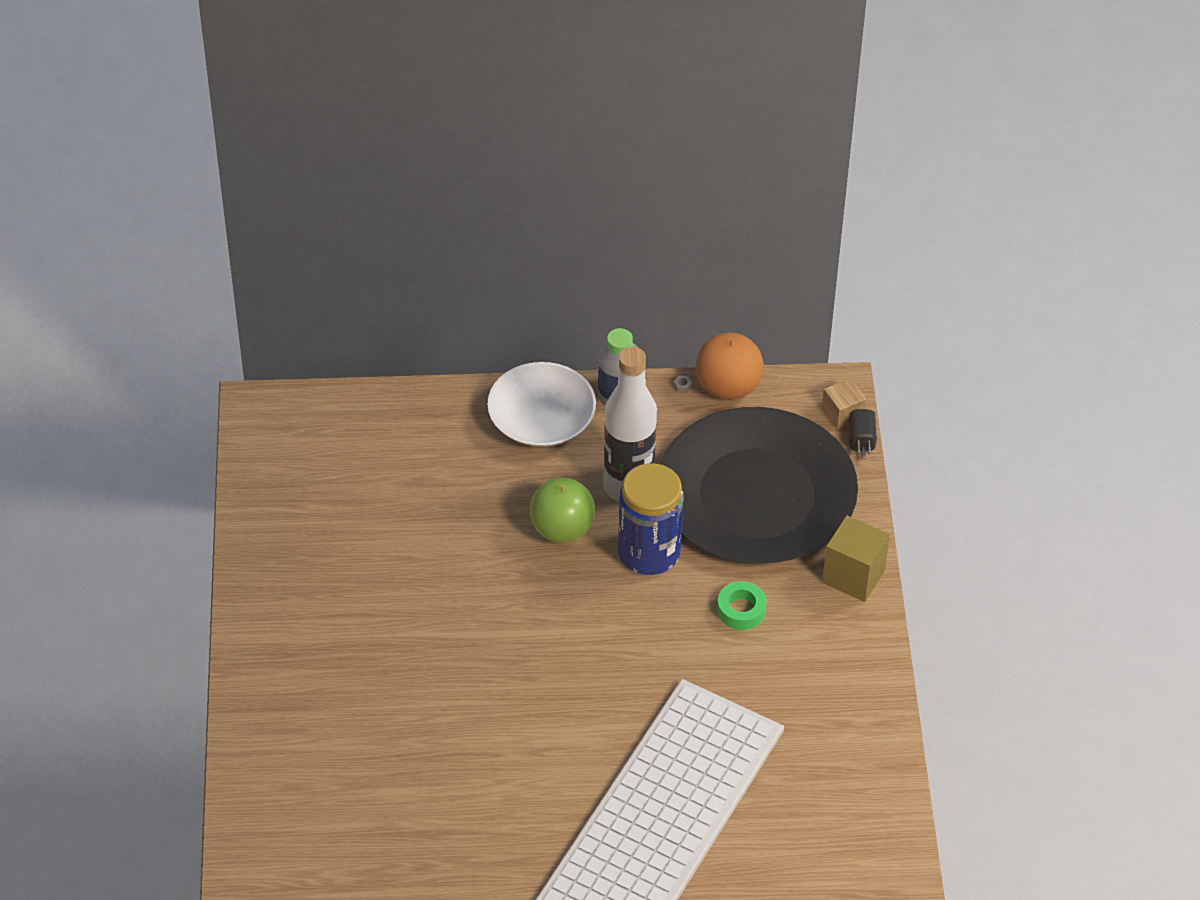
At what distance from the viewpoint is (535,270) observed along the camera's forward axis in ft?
13.65

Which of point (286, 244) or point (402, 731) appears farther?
point (286, 244)

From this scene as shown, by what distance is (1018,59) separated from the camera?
203.70 inches

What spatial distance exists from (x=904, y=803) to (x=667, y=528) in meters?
0.41

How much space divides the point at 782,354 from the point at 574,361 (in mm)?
292

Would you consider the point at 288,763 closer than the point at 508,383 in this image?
Yes

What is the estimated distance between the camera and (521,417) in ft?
12.22

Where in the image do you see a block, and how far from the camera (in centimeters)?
(855, 558), 351.3 centimeters

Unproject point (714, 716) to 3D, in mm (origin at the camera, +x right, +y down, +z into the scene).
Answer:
(128, 298, 3439)

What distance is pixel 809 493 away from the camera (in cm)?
365.7

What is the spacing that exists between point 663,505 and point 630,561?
11.2 cm

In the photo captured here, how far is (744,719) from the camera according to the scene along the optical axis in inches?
135.31

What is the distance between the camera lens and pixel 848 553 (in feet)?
11.54

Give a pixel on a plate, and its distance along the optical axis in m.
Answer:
(761, 484), 3.665 m

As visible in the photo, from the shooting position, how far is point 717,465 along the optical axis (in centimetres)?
368.3

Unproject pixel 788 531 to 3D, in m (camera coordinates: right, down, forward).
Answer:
(0.222, 0.096, 3.621)

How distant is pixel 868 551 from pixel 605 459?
33.3 centimetres

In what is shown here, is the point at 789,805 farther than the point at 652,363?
No

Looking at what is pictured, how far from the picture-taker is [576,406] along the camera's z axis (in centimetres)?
373.2
